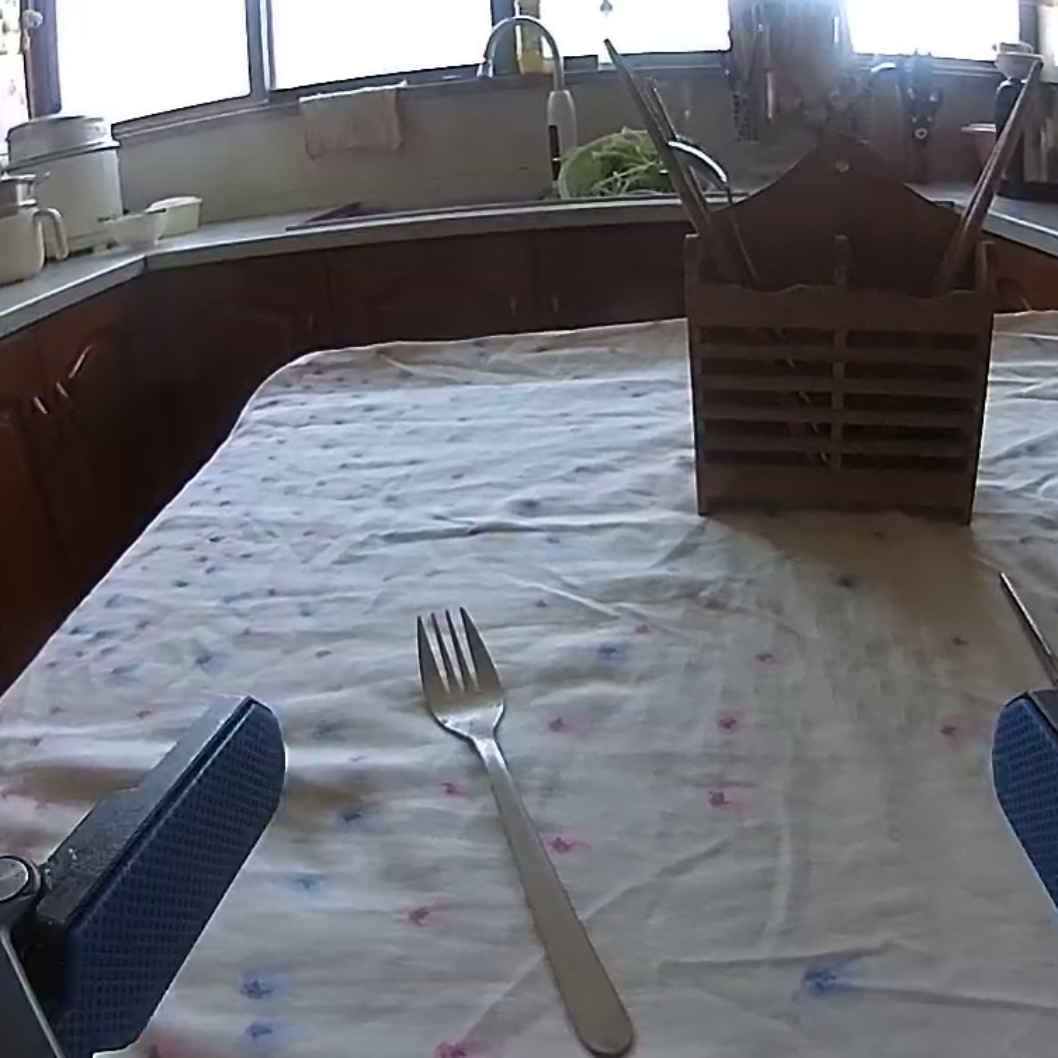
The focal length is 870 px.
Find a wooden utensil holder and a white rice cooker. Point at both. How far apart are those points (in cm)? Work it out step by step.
Wooden utensil holder: at (831, 398), depth ≈ 40.3 cm
White rice cooker: at (66, 151), depth ≈ 142.7 cm
Difference in the image plane ≈ 137.3 cm
Depth difference = 142.7 - 40.3 = 102.4 cm
Total distance = √(difference in the image plane² + depth difference²) = √(137.3² + 102.4²) = 171.3 cm
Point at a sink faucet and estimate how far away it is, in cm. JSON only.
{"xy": [558, 100], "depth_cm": 166.9}
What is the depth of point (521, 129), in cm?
178.9
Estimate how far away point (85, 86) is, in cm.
187.0
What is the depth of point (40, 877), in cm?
6.1
